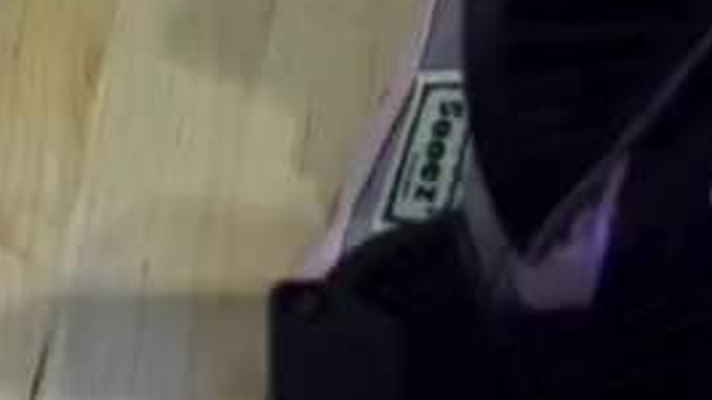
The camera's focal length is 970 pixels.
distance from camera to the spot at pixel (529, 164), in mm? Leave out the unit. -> 166
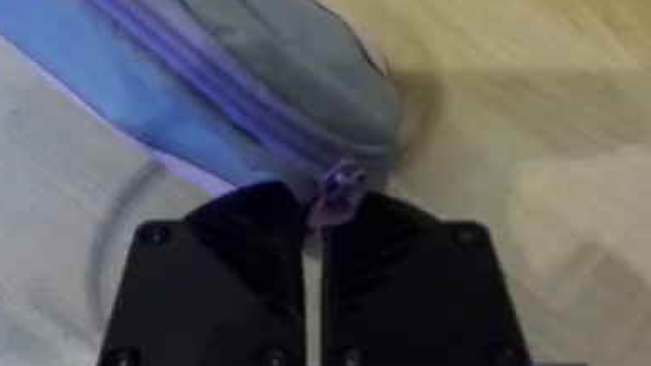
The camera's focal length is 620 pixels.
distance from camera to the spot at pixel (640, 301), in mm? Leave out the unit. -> 259
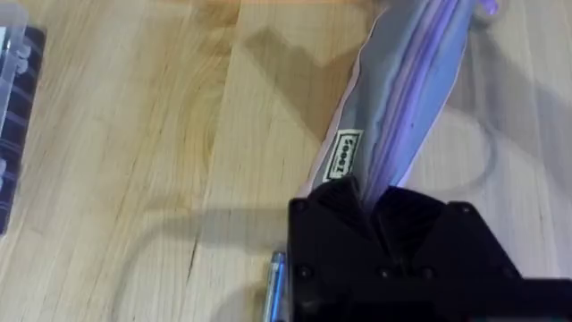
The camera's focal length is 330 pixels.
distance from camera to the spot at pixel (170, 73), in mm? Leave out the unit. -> 299
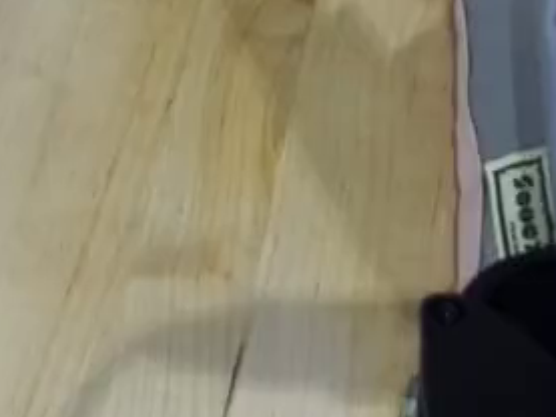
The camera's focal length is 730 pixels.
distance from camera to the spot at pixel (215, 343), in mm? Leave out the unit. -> 267
